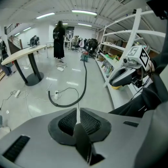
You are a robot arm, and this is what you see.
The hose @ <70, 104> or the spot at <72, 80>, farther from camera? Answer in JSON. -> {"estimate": "spot at <72, 80>"}
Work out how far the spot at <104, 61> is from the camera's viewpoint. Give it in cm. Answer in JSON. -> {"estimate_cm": 216.5}
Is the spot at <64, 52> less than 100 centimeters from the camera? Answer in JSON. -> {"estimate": false}
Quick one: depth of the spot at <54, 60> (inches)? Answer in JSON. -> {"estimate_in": 73.8}
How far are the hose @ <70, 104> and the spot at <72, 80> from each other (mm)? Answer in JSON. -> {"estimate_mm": 672}
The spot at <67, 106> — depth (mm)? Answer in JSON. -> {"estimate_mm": 793}
